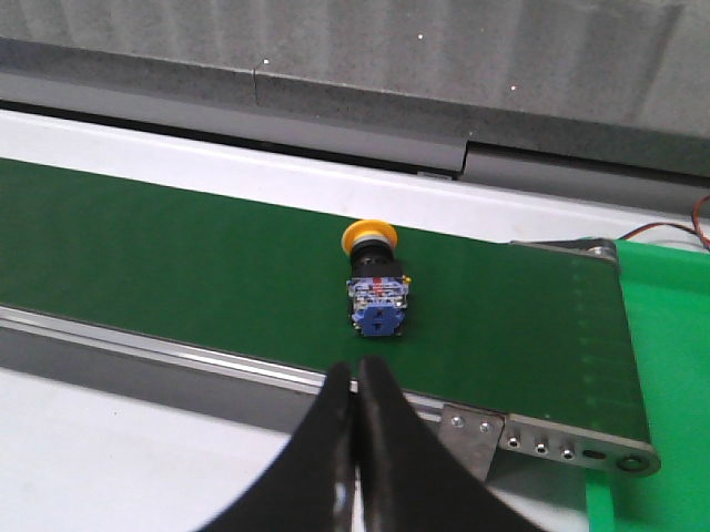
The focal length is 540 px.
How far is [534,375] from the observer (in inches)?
12.70

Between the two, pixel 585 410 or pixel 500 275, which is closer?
pixel 585 410

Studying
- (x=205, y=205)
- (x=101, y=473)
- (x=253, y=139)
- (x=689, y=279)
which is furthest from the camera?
(x=253, y=139)

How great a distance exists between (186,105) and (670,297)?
20.68 inches

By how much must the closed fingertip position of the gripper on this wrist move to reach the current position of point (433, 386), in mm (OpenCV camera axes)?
(44, 45, 198)

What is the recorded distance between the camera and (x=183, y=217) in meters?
0.420

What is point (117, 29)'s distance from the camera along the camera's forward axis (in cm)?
64.6

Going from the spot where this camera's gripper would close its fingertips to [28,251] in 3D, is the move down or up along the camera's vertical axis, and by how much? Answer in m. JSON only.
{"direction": "up", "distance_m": 0.033}

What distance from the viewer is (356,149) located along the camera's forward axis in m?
0.618

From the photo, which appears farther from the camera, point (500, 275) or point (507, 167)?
point (507, 167)

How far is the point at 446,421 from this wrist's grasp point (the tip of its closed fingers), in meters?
0.213

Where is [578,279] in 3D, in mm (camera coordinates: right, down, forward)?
(160, 19, 386)

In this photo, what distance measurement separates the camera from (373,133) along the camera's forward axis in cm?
60.2

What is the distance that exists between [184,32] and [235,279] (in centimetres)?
40.5

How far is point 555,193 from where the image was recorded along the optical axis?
59.6cm

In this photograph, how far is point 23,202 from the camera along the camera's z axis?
42.9 cm

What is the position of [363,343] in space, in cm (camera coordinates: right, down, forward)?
(0.7, 5.5, 33.7)

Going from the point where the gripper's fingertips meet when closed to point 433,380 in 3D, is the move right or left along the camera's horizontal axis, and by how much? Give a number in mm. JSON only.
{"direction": "right", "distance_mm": 44}

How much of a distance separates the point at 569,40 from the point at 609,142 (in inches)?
8.87

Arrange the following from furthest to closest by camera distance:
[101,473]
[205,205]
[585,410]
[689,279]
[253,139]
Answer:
1. [253,139]
2. [689,279]
3. [205,205]
4. [101,473]
5. [585,410]

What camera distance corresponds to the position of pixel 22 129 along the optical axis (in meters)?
0.655

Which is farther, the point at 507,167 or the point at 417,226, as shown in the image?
the point at 507,167

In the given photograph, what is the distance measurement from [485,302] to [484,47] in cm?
40.8

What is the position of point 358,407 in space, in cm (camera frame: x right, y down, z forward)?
(0.1, 2.6, 9.2)

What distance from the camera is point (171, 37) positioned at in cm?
63.5

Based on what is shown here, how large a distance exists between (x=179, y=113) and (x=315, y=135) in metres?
0.160

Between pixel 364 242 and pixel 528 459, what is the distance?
0.177m
